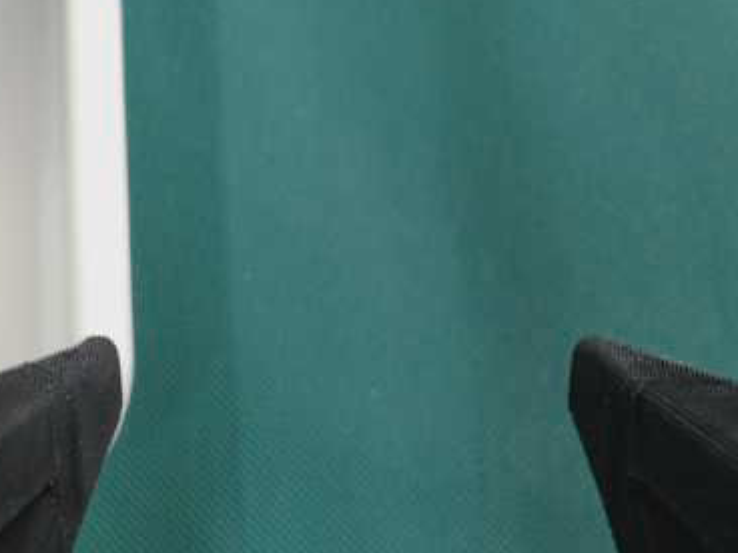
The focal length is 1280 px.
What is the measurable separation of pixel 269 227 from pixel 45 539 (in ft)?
0.426

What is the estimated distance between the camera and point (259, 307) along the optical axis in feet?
0.849

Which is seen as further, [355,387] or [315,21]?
[315,21]

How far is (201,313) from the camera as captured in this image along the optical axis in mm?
259

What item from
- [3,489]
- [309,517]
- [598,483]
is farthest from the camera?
[309,517]

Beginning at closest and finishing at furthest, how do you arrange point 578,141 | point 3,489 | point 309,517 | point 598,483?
point 3,489, point 598,483, point 309,517, point 578,141

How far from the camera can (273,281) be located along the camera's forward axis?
26.0 cm

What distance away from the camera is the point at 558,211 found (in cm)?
26.3

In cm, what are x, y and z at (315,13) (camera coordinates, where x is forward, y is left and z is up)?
(27.7, 1.2, 5.7)

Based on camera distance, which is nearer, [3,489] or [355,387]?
[3,489]

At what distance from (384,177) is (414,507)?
6.9 centimetres

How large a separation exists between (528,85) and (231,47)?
64mm

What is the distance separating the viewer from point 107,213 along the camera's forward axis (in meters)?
0.221

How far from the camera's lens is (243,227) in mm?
264

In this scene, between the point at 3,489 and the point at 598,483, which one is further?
the point at 598,483

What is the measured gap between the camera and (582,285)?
25.8 cm

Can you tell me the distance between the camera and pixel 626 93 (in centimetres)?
27.0

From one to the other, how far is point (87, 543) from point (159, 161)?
81 mm

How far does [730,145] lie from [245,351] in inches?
4.24

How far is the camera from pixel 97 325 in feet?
0.704

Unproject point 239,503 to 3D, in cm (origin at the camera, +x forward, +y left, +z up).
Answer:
(24.7, 2.5, -4.4)

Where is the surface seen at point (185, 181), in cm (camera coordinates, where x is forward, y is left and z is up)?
(26.7, 3.8, 2.0)

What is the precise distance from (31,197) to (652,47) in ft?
0.440
